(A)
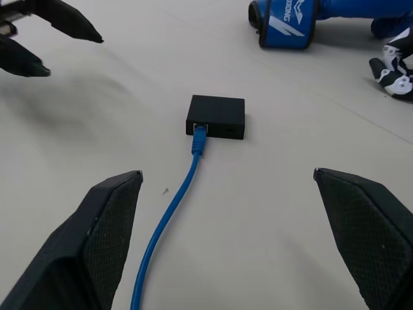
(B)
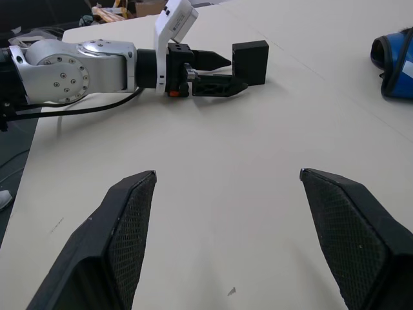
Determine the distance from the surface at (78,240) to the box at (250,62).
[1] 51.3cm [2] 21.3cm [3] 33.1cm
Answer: [3] 33.1cm
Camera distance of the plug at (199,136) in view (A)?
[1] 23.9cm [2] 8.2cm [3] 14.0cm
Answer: [1] 23.9cm
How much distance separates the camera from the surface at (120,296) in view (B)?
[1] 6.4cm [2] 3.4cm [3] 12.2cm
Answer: [1] 6.4cm
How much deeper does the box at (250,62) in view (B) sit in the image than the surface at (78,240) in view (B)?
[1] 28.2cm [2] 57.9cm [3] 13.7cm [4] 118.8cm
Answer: [1] 28.2cm
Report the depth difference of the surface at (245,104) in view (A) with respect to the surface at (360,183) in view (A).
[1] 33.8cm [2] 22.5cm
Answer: [2] 22.5cm
